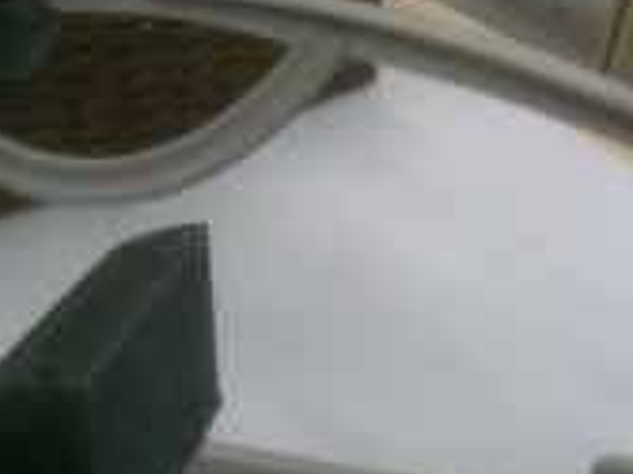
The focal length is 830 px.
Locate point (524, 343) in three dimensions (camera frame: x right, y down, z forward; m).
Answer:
(0.087, 0.044, 0.337)

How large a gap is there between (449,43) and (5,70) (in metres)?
0.098

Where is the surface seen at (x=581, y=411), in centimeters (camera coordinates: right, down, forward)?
(10.3, 6.7, 31.0)

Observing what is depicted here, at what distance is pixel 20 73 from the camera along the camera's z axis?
0.610 ft

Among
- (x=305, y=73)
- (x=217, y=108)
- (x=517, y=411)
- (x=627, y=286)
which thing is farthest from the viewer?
(x=217, y=108)

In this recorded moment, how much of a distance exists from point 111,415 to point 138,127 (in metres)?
0.342

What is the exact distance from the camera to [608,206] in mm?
412

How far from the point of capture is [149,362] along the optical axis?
3.25 inches

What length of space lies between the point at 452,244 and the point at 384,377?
0.090 meters

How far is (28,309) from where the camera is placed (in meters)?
0.342

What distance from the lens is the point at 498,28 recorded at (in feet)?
6.963

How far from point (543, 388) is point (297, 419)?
0.097 metres

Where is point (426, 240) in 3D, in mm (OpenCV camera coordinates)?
(53, 2, 385)

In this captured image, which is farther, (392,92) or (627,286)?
(392,92)

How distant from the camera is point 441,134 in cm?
45.8

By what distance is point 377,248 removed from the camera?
38.0cm

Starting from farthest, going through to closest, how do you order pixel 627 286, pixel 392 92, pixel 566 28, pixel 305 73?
pixel 566 28, pixel 392 92, pixel 627 286, pixel 305 73

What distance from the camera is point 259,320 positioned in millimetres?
342

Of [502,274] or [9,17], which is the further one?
[502,274]

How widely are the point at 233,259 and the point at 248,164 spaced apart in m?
0.073

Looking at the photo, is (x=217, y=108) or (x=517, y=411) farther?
(x=217, y=108)

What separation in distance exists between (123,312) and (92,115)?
0.319 metres

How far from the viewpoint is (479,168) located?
0.433 m
